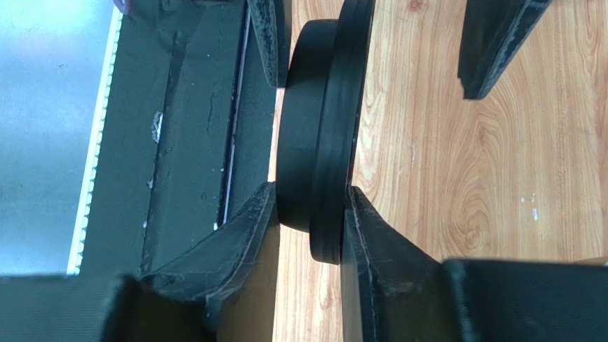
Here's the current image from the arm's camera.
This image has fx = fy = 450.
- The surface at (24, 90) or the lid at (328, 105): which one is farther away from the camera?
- the surface at (24, 90)
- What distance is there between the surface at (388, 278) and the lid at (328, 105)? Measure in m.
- 0.056 meters
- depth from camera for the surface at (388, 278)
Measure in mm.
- 75 millimeters
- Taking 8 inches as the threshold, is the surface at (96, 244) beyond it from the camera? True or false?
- true
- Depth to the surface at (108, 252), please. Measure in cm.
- 38.6 centimeters
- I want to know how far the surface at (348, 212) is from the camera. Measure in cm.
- 11.7 centimeters
